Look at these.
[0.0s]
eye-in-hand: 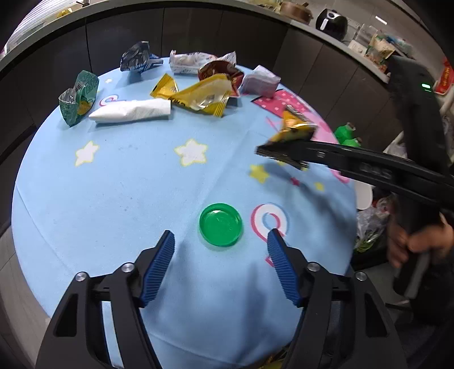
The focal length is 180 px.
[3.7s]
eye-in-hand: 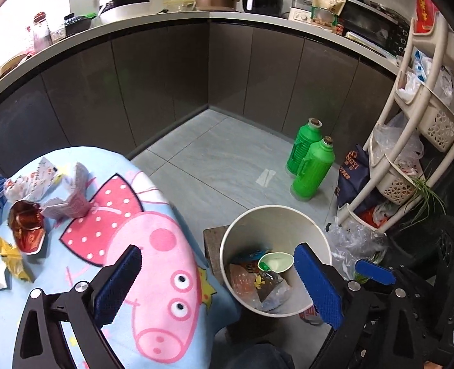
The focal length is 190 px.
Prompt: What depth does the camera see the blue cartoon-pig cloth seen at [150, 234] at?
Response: The blue cartoon-pig cloth seen at [150, 234] sits about 19 centimeters away.

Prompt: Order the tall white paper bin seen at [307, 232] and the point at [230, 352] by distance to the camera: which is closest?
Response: The tall white paper bin seen at [307, 232] is closer.

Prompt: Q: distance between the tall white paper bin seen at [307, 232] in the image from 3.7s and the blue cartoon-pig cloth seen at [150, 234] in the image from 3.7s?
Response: I'd say 29 centimeters.

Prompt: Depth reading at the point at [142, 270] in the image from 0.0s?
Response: 7 centimeters, roughly.

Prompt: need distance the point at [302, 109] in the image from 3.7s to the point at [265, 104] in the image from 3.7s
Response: Approximately 25 centimeters.

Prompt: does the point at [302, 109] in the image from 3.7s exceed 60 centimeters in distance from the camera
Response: yep

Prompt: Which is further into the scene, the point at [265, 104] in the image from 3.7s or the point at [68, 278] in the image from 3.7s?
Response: Probably the point at [265, 104] in the image from 3.7s.

